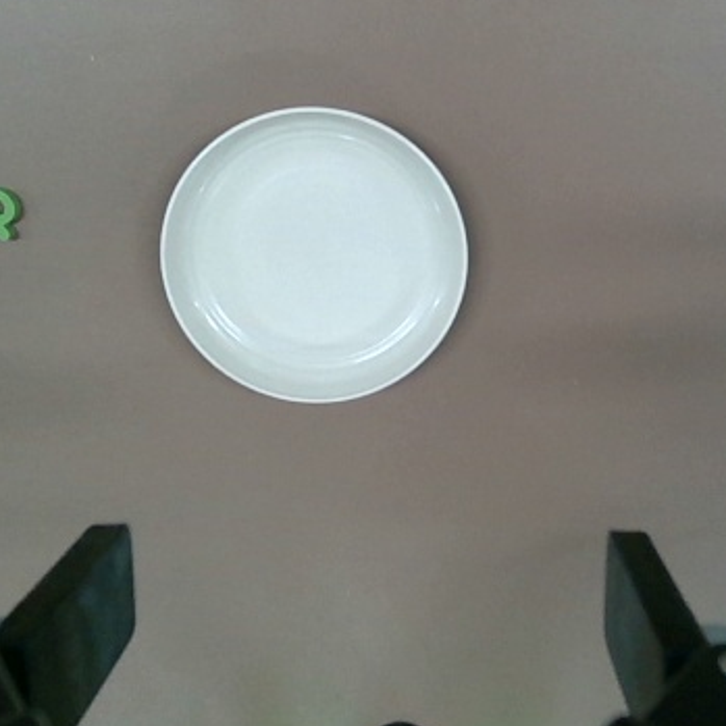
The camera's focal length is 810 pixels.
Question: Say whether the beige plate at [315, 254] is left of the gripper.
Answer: Yes.

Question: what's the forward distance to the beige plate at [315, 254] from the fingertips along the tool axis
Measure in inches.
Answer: 15.1 inches.

